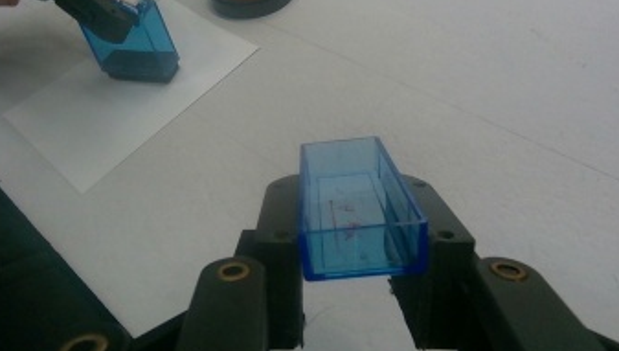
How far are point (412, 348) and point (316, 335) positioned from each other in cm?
4.0

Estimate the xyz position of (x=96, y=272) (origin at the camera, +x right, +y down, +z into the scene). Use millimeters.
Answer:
(-106, 49, 197)

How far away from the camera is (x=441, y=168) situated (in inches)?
8.18

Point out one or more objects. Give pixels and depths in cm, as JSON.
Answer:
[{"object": "stamp", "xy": [135, 41], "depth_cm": 25.1}]

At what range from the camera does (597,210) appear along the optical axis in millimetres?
185

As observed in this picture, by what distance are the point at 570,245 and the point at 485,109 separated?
3.40 inches

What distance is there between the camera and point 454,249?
7.4cm

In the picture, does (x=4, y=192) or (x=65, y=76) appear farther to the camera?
(x=65, y=76)

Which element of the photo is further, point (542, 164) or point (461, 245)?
point (542, 164)

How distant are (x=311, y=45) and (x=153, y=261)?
6.79 inches

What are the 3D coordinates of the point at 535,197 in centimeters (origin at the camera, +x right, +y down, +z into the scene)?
(10.9, 1.1, 19.2)

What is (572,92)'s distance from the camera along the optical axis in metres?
0.23

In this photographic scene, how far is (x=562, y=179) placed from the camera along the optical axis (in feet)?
0.64

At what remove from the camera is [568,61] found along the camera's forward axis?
0.24 metres

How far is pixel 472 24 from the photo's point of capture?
0.879 feet

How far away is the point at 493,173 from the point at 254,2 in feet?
0.66

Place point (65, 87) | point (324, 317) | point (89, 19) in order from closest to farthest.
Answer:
point (324, 317), point (89, 19), point (65, 87)

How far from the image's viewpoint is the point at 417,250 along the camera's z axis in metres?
0.08
